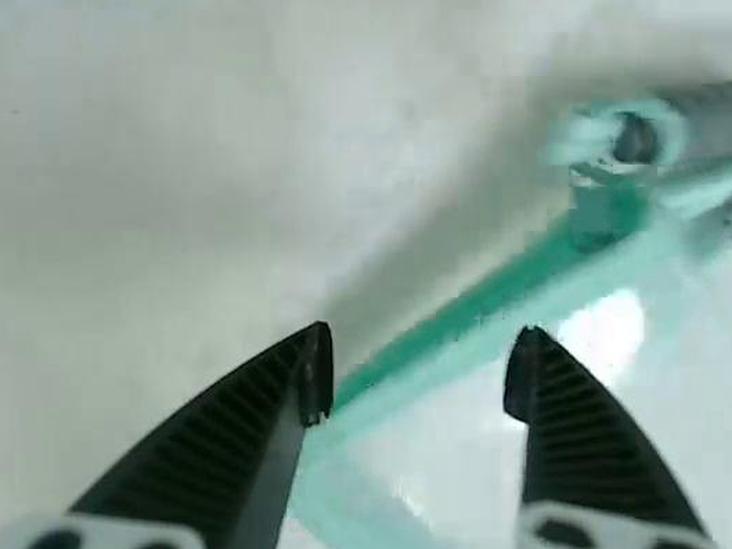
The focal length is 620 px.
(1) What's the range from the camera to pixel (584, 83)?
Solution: The camera is 143 mm from pixel (584, 83).
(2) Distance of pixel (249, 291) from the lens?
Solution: Estimated at 166 mm.
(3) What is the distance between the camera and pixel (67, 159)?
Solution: Approximately 154 mm.
